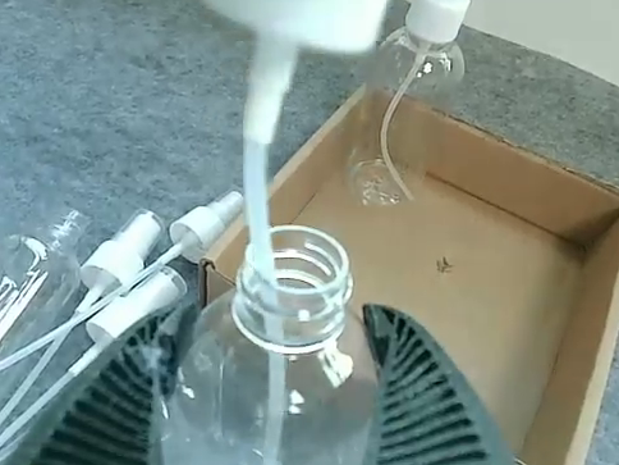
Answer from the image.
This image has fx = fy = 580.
1. What's the camera's distance to the spot at pixel 610,395?
~26cm.
2. From this vantage point, how far off is the open bottle seen at 221,404?
~11cm.
3. Which is closer to the camera if you compare the spot at pixel 77,361 and the spot at pixel 473,110?
The spot at pixel 77,361.
4. I want to know how far the spot at pixel 610,395 is from the spot at pixel 573,113.
~21cm.
5. So how far away from us is the spot at pixel 573,113 in this picture?
~39cm.
